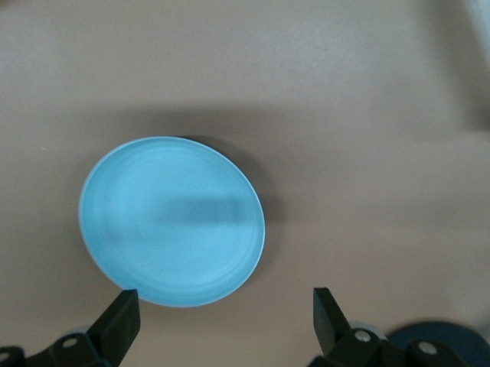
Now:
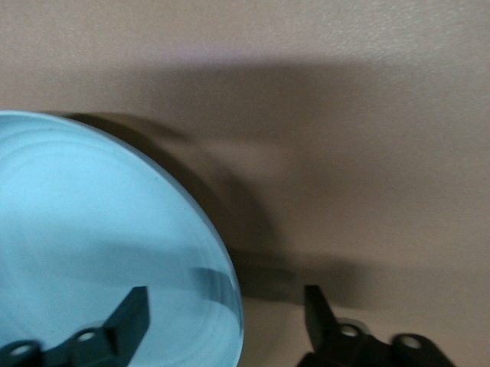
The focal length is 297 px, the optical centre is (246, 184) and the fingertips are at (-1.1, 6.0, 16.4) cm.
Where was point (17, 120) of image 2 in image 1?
[149, 140]
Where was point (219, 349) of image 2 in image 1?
[249, 252]
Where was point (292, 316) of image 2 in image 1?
[284, 229]
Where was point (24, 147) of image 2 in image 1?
[147, 154]
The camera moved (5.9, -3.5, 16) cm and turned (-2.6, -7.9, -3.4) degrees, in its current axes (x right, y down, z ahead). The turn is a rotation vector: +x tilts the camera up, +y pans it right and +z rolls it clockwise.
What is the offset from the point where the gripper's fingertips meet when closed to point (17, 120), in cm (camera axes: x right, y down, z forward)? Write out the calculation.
Match in image 1: (149, 140)
Lens distortion: small
Corrected for the turn = (149, 140) rotated by (2.6, 7.9, 3.4) degrees = (195, 123)
Disparity in x = 195 - 17 = 178 px
Pixels from centre = 195 - 246 = -51 px
Depth = (focal length × move right - pixels from centre × move ahead) / disparity = (297 × 5.9 - (-51) × 16) / 178 = (1752.3 - (-816)) / 178 = 2568.3 / 178 = 14.4 cm
Right of the camera = (x - centre x) × depth / focal length = (17 - 246) × 14.4 / 297 = -11.1 cm
Down from the camera = (y - centre y) × depth / focal length = (120 - 184) × 14.4 / 297 = -3.1 cm
Offset = (right, down, depth) - fingertips = (-11.1, -3.1, 14.4) - (-1.1, 6.0, 16.4) = (-10.0, -9.1, -2.0) cm
Would the fingertips close on that exact spot? no
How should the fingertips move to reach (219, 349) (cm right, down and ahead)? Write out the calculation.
Match in image 1: (249, 252)
Lens distortion: small
Corrected for the turn = (249, 252) rotated by (2.6, 7.9, 3.4) degrees = (286, 240)
Disparity in y = 240 - 349 = -109 px
Pixels from centre = 240 - 184 = 56 px
Depth = (focal length × move down - pixels from centre × move ahead) / disparity = (297 × (-3.5) - 56 × 16) / (-109) = (-1039.5 - 896) / (-109) = -1935.5 / (-109) = 17.8 cm
Right of the camera = (x - centre x) × depth / focal length = (219 - 246) × 17.8 / 297 = -1.6 cm
Down from the camera = (y - centre y) × depth / focal length = (349 - 184) × 17.8 / 297 = 9.9 cm
Offset = (right, down, depth) - fingertips = (-1.6, 9.9, 17.8) - (-1.1, 6.0, 16.4) = (-0.5, 3.9, 1.4) cm
Would the fingertips close on that exact spot? no
